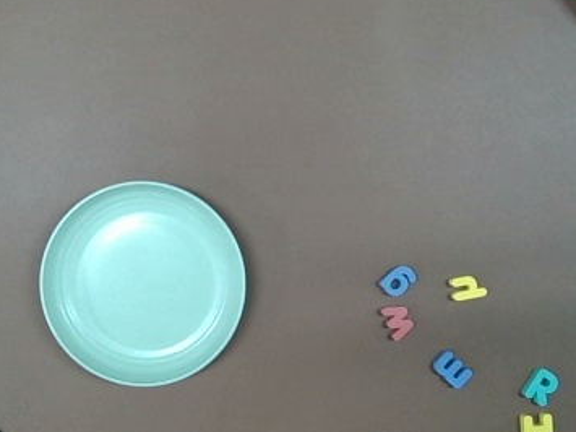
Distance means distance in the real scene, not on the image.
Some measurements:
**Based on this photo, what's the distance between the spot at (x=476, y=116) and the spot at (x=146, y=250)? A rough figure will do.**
36cm.

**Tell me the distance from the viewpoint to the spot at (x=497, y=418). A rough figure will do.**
66cm.

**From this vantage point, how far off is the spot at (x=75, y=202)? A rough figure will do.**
61cm.

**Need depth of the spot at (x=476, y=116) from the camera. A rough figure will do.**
65cm.

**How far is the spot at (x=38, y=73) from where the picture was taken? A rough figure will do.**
60cm.

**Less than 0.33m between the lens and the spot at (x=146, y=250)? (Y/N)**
N.

